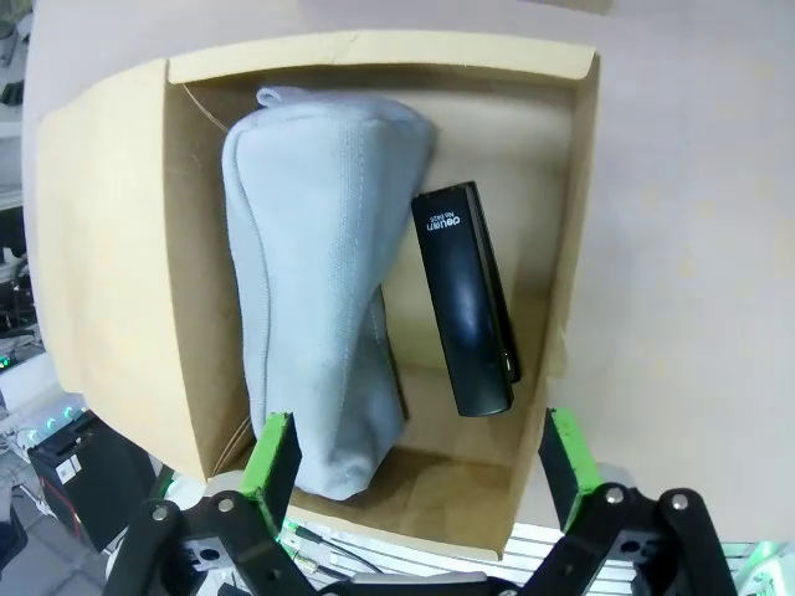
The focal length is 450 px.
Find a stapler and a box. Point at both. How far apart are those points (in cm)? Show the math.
Stapler: pixel (466, 304), depth ≈ 22.4 cm
Box: pixel (374, 51), depth ≈ 13.9 cm
Difference across the image ≈ 9.8 cm
Depth difference = 22.4 - 13.9 = 8.5 cm
Straight-line distance = sqrt(difference across the image^2 + depth difference^2) = sqrt(9.8^2 + 8.5^2) = 13.0 cm
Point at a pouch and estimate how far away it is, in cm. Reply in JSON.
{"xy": [317, 275], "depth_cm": 18.2}
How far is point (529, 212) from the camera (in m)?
0.228
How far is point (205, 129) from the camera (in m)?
0.201
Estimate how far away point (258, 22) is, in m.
0.233
